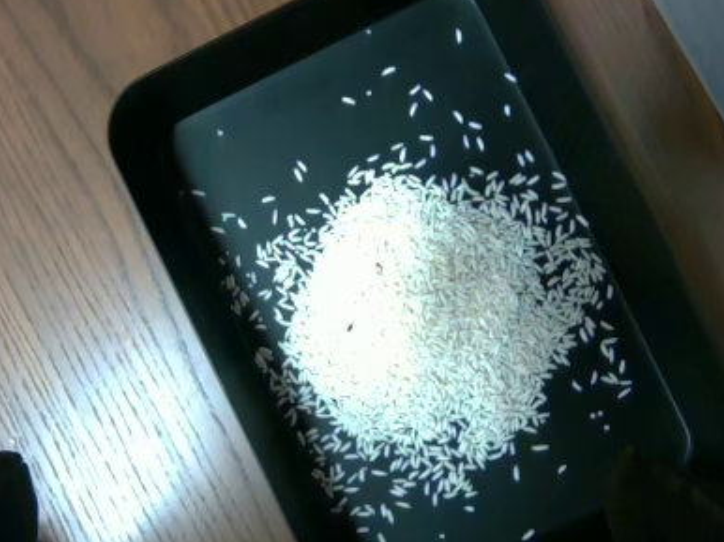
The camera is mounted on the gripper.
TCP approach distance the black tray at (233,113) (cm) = 21.9
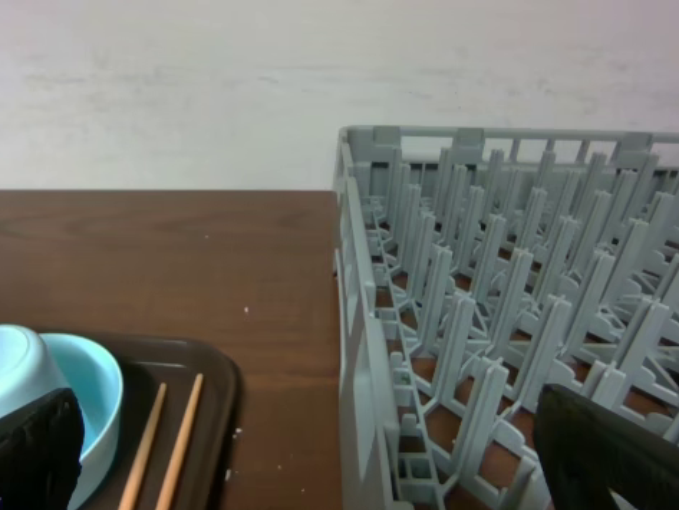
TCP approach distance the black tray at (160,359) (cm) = 20.5
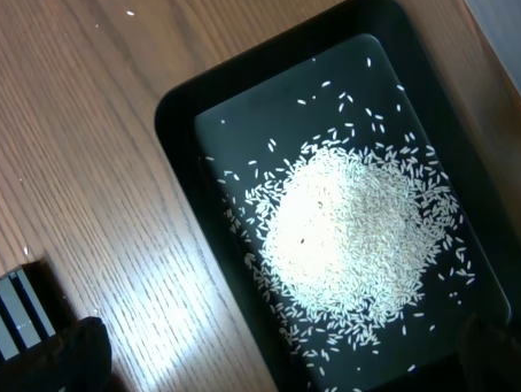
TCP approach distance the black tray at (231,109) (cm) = 21.9
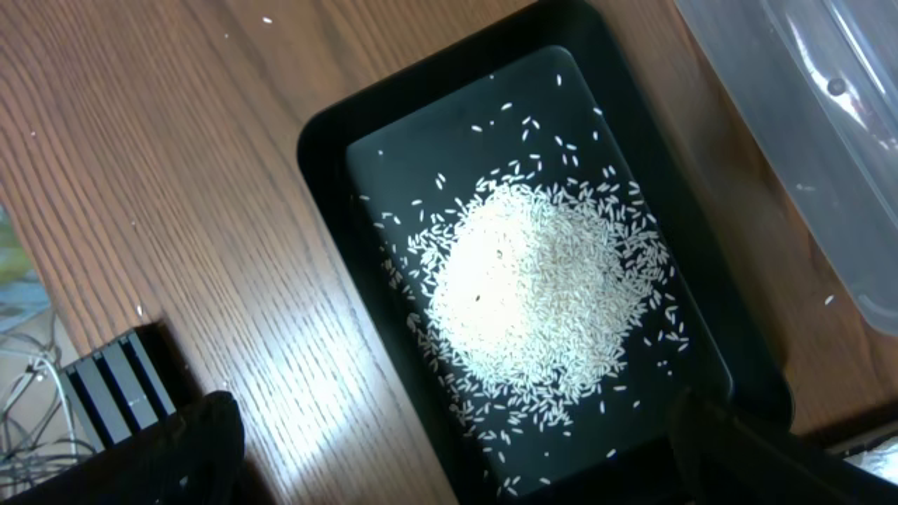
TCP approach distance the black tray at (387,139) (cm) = 21.8
